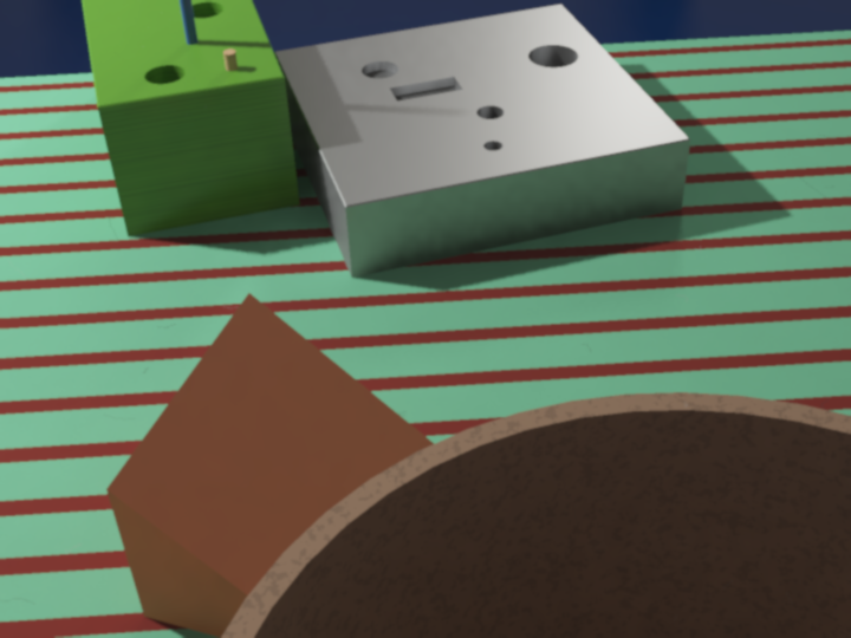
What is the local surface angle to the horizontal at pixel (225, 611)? 90 deg
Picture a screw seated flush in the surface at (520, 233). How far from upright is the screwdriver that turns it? 90 deg
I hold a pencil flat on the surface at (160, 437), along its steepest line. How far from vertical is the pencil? 50 deg
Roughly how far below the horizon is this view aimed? 39 deg
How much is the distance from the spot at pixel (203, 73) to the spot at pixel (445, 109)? 0.09 metres
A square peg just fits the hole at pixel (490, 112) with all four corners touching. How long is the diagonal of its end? 0.01 metres
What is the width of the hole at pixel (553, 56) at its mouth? 0.02 metres
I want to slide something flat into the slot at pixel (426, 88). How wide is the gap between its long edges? 0.01 metres
